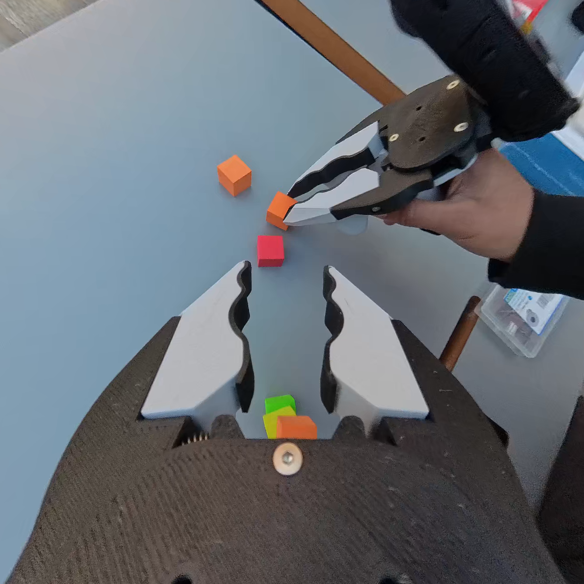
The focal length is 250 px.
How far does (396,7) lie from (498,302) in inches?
12.08

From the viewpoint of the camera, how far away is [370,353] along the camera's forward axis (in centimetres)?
7.9

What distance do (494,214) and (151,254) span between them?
293mm

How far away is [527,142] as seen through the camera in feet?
1.015

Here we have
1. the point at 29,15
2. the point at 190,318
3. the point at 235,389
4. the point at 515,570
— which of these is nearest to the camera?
the point at 515,570

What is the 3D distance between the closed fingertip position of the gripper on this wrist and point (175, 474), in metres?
0.118

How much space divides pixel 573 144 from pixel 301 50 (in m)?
0.362

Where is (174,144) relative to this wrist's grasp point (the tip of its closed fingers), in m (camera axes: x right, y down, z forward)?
(-0.132, -0.152, 0.124)

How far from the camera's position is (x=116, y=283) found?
23.6cm

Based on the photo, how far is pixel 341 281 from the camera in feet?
0.385

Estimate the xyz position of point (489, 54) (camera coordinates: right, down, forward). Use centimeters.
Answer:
(8.9, -10.7, 11.0)

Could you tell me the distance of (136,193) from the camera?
257mm

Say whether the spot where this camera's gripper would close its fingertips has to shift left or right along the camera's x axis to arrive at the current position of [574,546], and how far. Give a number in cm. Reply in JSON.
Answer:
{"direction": "right", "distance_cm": 26.4}

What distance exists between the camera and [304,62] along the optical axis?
1.105 ft

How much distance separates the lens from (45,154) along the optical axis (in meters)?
0.248

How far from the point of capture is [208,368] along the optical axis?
0.242ft

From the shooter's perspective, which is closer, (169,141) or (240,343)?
(240,343)

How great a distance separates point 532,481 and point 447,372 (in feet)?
1.148

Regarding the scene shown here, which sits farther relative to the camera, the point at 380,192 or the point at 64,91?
the point at 64,91

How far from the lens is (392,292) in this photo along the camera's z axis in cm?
28.9

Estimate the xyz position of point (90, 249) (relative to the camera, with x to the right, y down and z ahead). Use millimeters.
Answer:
(-196, -41, 238)

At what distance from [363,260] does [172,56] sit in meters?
0.340

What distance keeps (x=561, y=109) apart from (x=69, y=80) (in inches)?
16.97

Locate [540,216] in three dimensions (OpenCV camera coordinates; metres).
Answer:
(0.168, -0.051, 0.166)

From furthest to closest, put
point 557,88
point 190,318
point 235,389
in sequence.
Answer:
point 557,88
point 190,318
point 235,389

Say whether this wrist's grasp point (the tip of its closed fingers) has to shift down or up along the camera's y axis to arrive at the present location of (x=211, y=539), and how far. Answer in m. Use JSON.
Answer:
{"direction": "down", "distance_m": 0.055}
